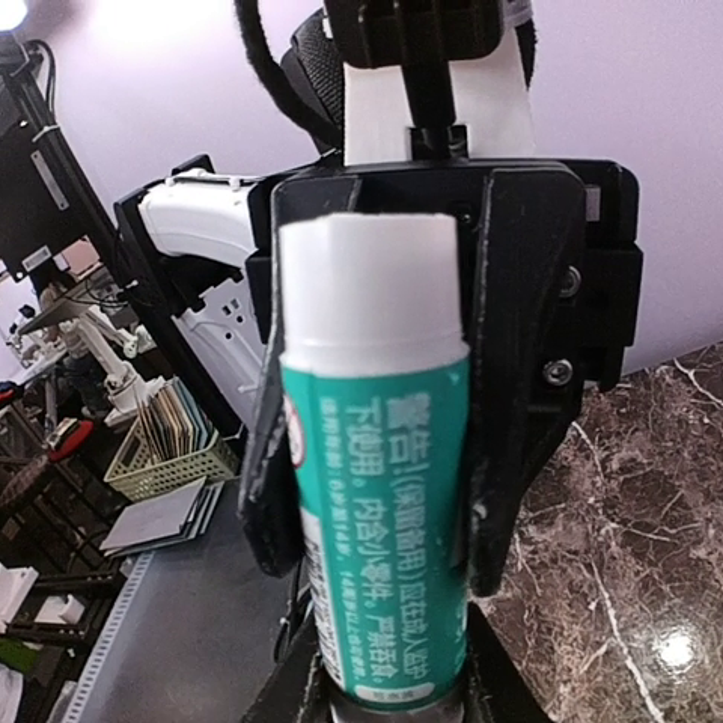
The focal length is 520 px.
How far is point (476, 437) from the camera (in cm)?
6.3
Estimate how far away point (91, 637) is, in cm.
60.2
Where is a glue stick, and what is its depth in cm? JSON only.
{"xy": [374, 357], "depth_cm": 5.4}
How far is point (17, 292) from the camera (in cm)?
302.9
